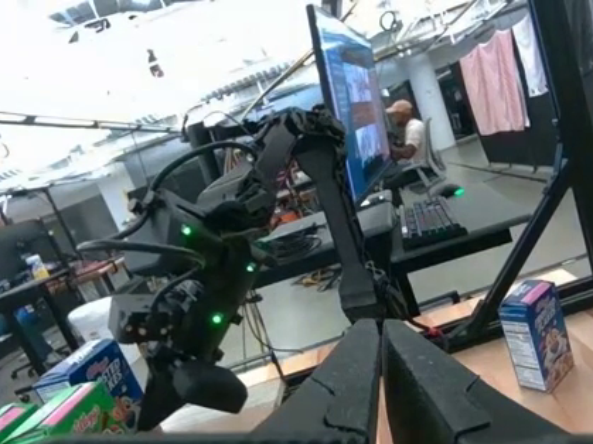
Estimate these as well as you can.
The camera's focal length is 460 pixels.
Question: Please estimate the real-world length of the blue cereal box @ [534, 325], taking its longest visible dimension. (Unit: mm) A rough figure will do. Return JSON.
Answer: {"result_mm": 140}

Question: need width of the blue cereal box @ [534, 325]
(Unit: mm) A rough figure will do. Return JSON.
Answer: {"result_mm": 79}

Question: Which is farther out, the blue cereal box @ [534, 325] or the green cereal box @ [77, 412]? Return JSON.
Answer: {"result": "blue cereal box"}

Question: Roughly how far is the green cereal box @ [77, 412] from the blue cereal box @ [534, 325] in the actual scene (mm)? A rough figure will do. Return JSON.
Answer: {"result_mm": 479}

